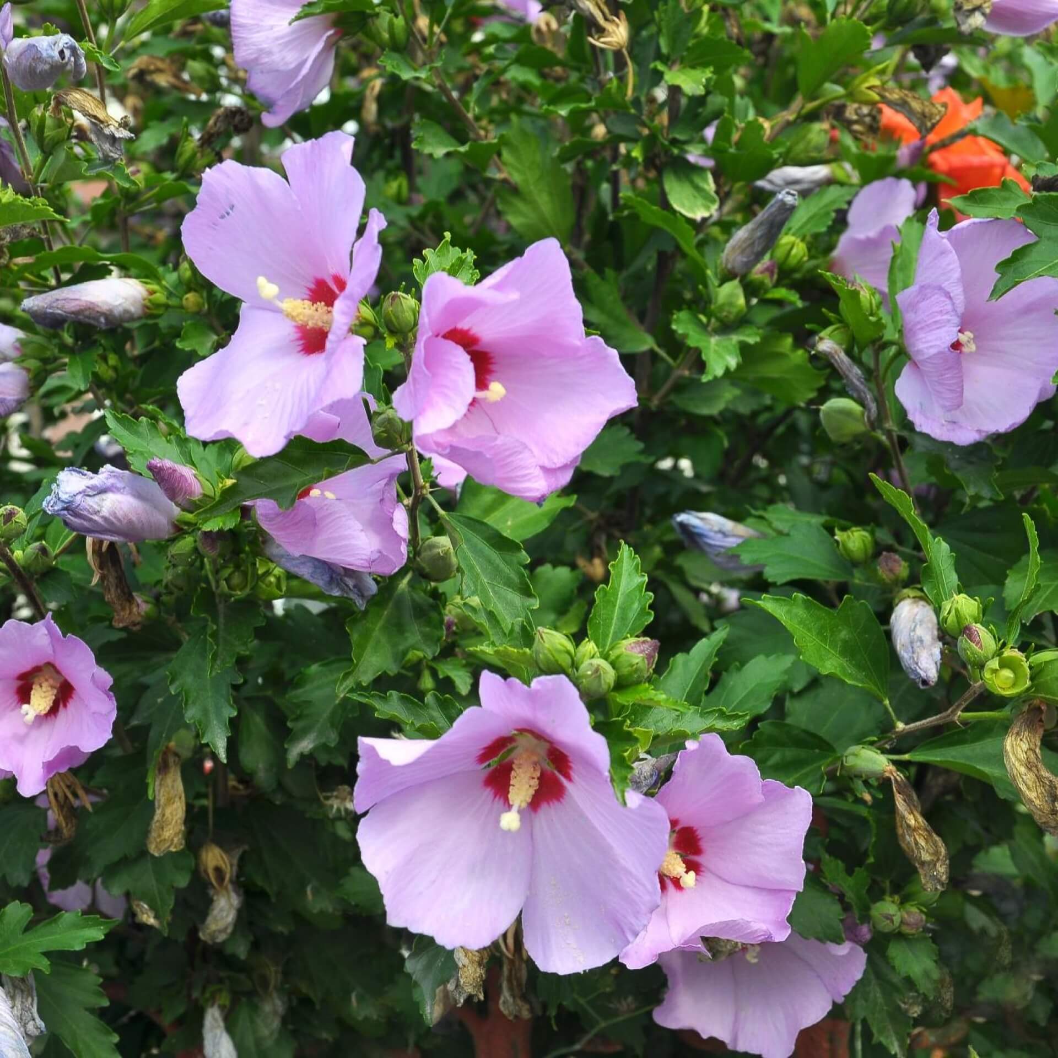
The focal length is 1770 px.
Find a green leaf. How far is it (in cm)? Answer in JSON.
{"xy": [285, 475], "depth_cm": 47.3}
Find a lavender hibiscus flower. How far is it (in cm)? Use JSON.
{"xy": [511, 829], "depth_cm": 45.7}
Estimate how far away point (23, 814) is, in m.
0.58
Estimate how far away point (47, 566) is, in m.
0.55
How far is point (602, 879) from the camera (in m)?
0.45
